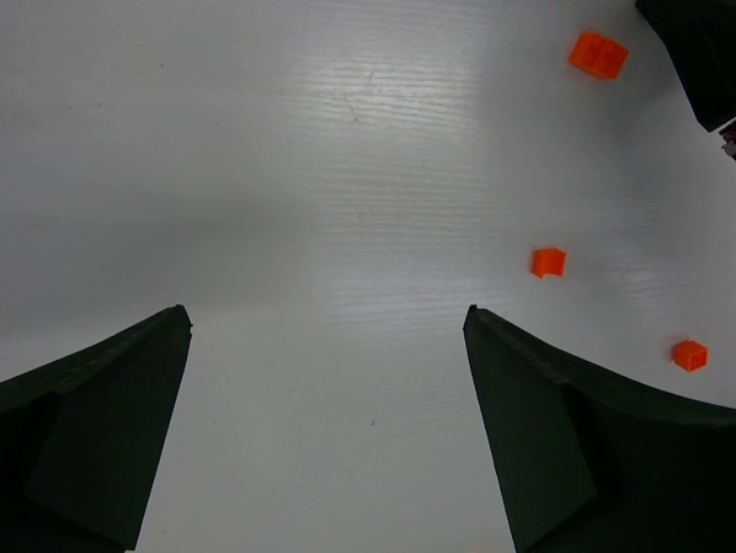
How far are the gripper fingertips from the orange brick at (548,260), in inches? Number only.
7.7
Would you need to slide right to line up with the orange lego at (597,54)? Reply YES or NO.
YES
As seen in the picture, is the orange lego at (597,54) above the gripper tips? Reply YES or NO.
YES
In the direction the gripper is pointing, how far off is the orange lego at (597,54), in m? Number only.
0.161
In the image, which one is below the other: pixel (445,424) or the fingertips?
pixel (445,424)
